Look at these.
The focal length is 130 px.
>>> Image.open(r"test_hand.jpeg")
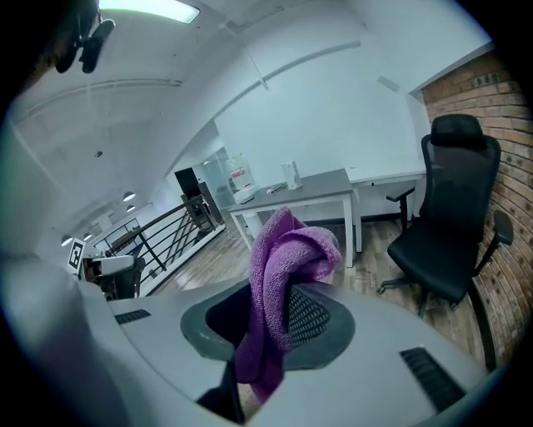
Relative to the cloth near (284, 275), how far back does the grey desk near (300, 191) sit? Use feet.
3.0 feet.
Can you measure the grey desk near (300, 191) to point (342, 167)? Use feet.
2.3 feet.
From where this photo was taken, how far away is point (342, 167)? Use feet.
4.1 feet.
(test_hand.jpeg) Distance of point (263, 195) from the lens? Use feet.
4.6 feet.
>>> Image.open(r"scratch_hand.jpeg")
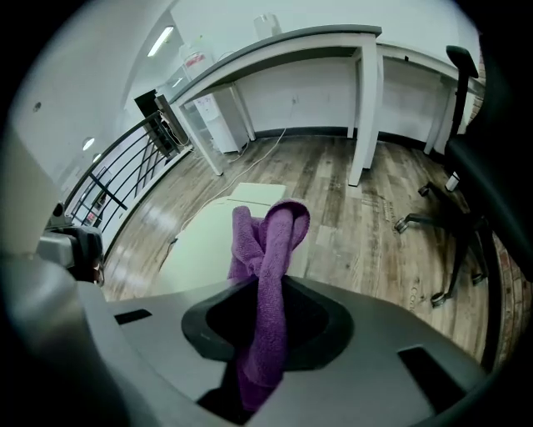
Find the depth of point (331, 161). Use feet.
2.7 feet.
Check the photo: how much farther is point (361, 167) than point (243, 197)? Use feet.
1.1 feet.
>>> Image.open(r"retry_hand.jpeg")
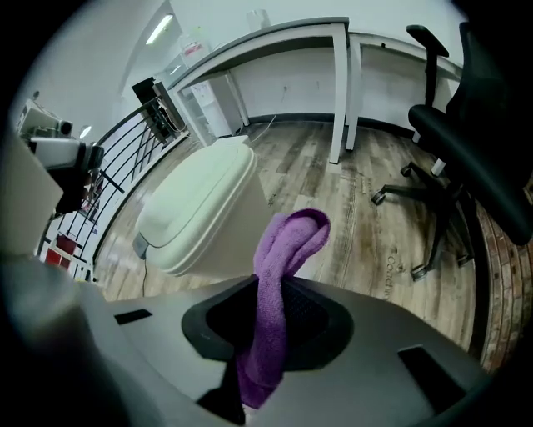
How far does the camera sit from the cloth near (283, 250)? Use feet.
0.3 feet.
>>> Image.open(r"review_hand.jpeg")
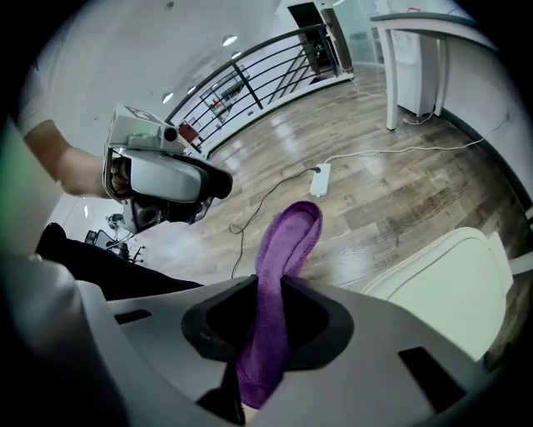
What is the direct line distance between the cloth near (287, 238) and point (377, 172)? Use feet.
2.5 feet.
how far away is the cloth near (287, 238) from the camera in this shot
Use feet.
0.4 feet.
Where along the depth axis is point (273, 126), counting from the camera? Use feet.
4.5 feet.
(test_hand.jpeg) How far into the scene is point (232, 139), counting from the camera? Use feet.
5.6 feet.
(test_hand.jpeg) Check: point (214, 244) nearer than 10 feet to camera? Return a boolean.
True
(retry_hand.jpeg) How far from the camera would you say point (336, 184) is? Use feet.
2.0 feet.
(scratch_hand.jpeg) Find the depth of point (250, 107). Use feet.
3.7 feet.
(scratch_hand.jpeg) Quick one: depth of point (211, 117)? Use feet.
3.5 feet.
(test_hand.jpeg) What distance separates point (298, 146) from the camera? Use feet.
4.6 feet.
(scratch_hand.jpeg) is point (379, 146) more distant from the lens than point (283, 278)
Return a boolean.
True
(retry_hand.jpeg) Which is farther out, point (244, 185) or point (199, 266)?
Point (244, 185).
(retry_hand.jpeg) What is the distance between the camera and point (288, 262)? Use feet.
0.3 feet.
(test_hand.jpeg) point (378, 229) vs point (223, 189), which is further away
Point (223, 189).
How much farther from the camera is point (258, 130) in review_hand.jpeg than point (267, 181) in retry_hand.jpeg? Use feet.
2.6 feet.
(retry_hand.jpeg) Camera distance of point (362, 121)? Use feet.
2.9 feet.
